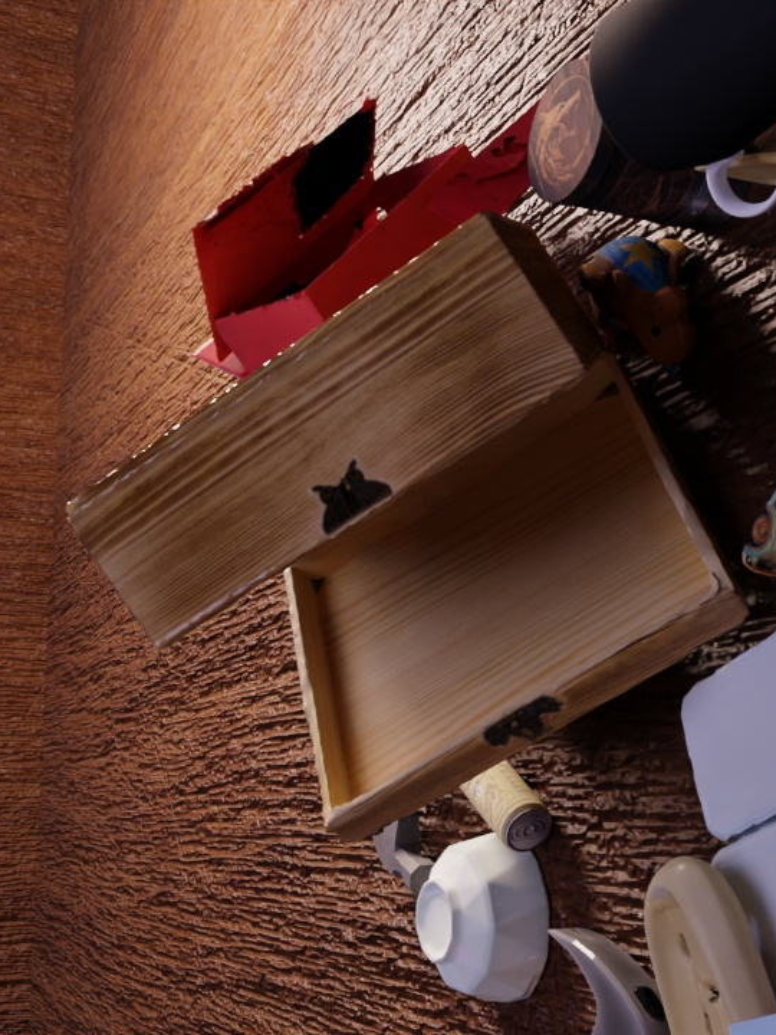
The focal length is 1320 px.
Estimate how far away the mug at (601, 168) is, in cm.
75.5
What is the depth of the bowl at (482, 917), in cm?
92.0
